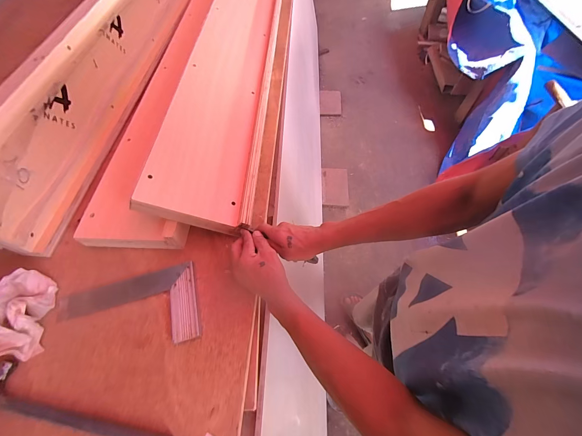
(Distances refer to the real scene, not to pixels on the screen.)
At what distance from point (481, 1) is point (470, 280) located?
2156 mm

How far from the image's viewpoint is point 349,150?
1.874 m

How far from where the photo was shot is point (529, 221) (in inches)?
8.66

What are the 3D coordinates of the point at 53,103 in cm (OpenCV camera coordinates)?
(-48.7, -23.5, 55.3)

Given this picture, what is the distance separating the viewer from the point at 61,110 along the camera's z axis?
572mm

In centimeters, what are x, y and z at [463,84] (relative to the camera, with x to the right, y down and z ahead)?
(120.8, -93.0, 188.8)

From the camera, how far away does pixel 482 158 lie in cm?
145.7

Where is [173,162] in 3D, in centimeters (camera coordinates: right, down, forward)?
(-22.8, -10.7, 52.2)

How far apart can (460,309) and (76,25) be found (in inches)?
35.19

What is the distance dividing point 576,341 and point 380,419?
21.3 centimetres

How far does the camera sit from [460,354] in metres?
0.244

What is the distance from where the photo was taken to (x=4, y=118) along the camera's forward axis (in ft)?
1.540

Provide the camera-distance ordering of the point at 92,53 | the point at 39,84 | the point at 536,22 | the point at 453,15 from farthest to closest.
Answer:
the point at 453,15 > the point at 536,22 > the point at 92,53 > the point at 39,84

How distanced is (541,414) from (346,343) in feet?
0.738

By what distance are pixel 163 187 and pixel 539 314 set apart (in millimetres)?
509

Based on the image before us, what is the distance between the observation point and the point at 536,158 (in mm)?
274

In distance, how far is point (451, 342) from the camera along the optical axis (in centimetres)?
26.6

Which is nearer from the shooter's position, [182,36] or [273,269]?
[273,269]

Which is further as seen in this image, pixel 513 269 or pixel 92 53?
pixel 92 53

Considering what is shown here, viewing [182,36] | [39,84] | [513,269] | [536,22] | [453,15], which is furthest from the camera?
[453,15]

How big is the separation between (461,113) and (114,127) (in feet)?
6.755

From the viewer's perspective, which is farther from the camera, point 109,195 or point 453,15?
point 453,15

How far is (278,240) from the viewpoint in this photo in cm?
49.0
